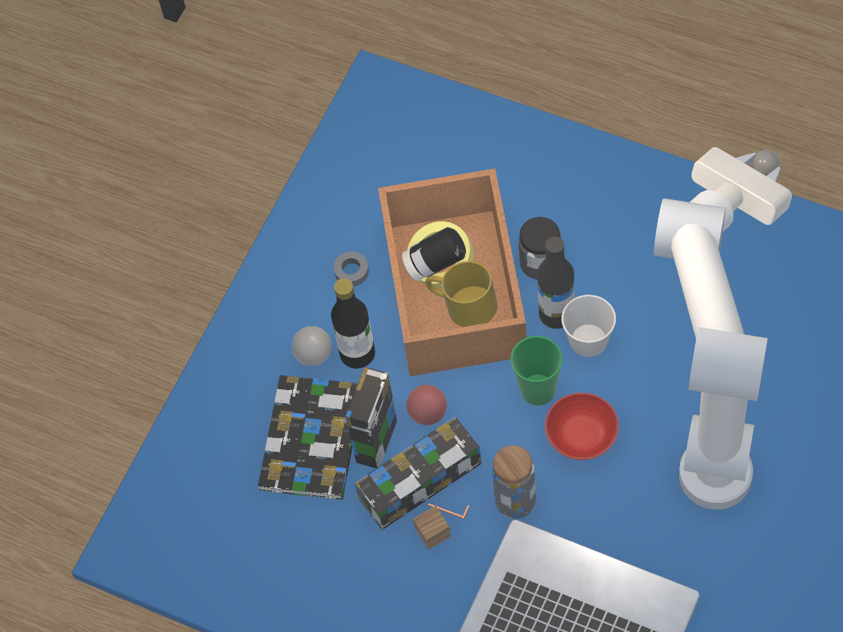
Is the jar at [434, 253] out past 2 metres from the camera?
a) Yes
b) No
a) Yes
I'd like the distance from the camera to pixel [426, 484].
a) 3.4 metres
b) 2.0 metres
a) 3.4 metres
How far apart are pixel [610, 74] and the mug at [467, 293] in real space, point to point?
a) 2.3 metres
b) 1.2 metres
b) 1.2 metres
